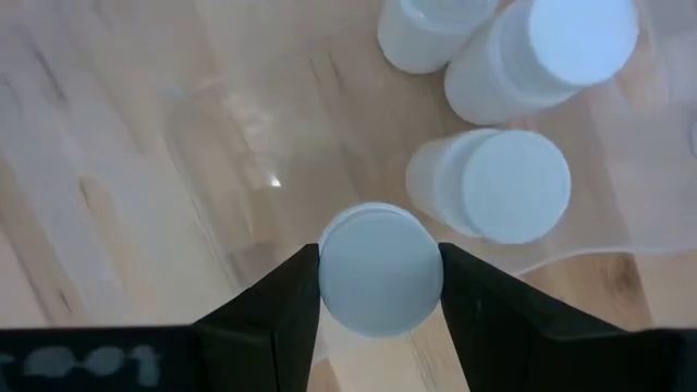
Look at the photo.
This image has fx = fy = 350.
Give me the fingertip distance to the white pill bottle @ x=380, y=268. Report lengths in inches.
Roughly 0.5 in

